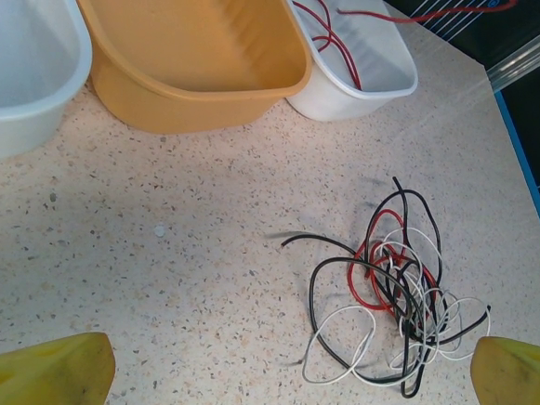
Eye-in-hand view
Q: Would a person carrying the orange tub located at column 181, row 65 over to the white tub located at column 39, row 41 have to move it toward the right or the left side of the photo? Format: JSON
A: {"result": "left"}
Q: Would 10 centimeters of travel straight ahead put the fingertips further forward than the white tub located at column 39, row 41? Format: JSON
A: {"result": false}
